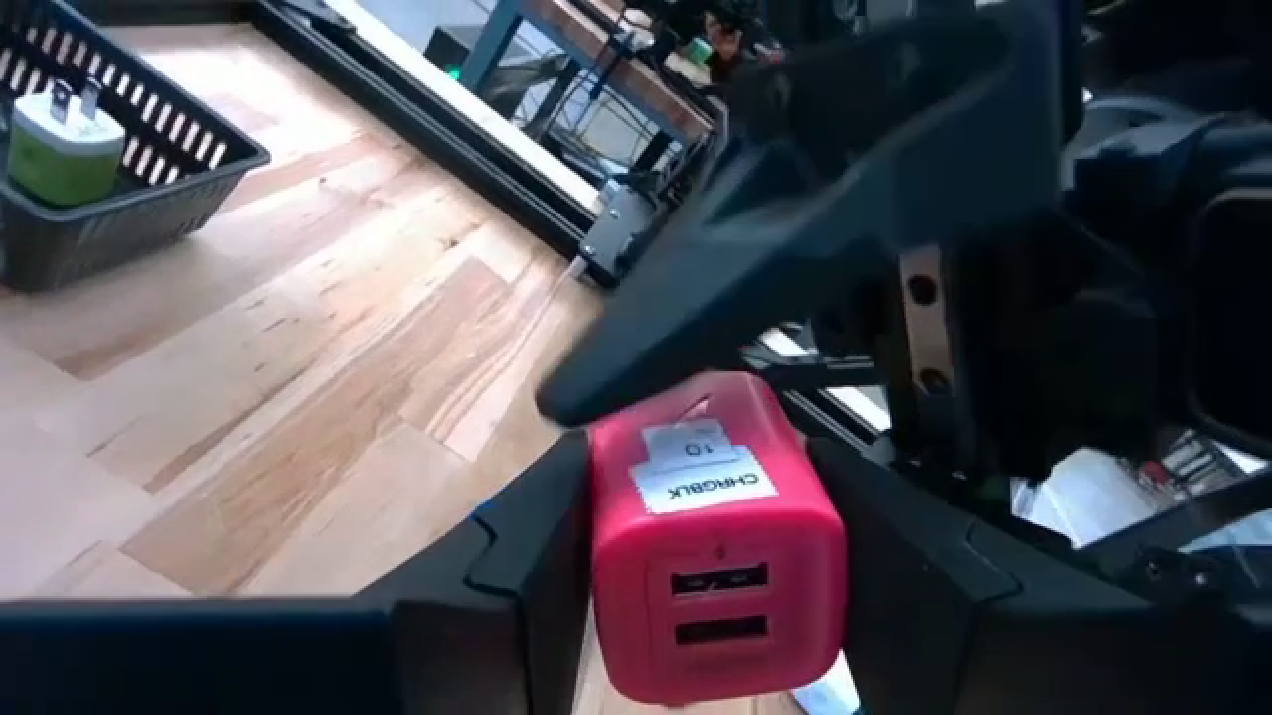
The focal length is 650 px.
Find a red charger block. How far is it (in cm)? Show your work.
Position in the image: (718, 537)
Endpoints: (594, 540), (843, 537)
Size in the image = sqrt((843 - 594)**2 + (540 - 537)**2) = 249 px
Physical size ~ 3.1 cm
Depth = focal length * physical size / size in the image = 650 * 3.1 / 249 = 8.1 cm
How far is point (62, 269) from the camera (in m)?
0.24
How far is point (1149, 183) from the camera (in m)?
0.11
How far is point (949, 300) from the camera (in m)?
0.12
